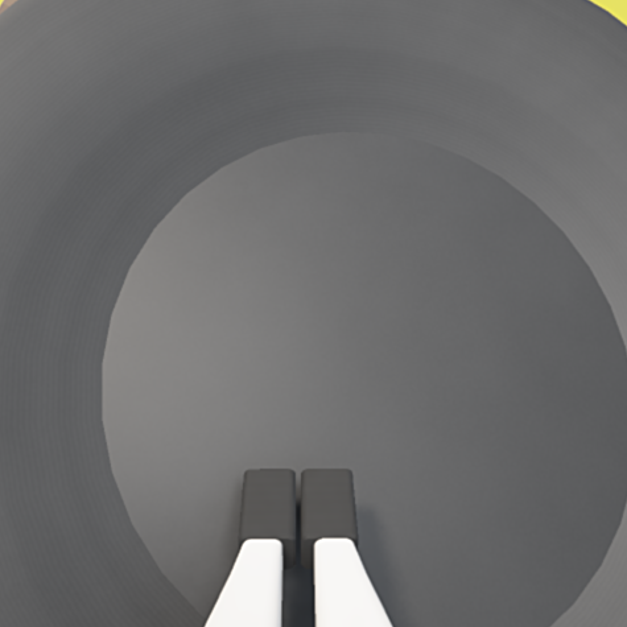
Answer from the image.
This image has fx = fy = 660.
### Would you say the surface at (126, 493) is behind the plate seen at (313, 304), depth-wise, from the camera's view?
No

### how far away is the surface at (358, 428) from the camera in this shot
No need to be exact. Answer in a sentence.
The surface at (358, 428) sits 15 centimetres from the camera.

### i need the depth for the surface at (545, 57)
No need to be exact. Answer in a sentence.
From the lens, the surface at (545, 57) is about 17 centimetres away.

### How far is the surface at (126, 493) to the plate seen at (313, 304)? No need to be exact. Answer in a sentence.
A string stretched from the surface at (126, 493) to the plate seen at (313, 304) would measure 6 centimetres.

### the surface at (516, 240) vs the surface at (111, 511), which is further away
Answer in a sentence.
Between the surface at (516, 240) and the surface at (111, 511), the greater distance from the camera belongs to the surface at (516, 240).

